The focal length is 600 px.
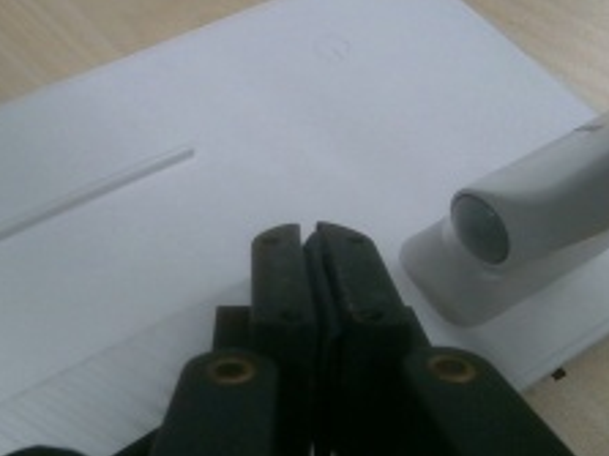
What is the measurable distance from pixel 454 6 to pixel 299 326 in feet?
0.430

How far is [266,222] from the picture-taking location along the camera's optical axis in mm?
133

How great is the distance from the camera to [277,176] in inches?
5.50

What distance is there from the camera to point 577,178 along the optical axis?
3.25 inches

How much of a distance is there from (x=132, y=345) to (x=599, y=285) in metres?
0.097

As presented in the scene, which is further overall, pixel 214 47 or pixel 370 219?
pixel 214 47

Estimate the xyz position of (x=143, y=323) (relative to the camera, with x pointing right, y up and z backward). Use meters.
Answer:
(-0.033, -0.019, -0.118)

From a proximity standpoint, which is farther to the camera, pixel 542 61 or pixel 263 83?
pixel 542 61

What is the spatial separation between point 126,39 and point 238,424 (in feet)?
0.485

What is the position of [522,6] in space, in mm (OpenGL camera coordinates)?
(69, 71, -197)

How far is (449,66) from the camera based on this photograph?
161 mm

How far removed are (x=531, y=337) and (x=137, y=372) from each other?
78 millimetres

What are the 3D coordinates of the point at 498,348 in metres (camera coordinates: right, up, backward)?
(0.038, -0.024, -0.121)

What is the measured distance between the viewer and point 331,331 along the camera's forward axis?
0.081m

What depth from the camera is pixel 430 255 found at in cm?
12.3

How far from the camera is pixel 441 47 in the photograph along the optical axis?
16.5 cm

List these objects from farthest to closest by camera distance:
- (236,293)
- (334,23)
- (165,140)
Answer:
(334,23) → (165,140) → (236,293)

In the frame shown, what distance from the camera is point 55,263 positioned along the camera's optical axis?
124 millimetres

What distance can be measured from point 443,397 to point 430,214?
7.5 cm

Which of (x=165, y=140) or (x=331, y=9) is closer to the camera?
(x=165, y=140)

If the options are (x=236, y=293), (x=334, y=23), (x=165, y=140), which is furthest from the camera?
(x=334, y=23)

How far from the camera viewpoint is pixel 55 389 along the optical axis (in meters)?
0.108

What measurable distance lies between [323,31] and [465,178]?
0.193ft
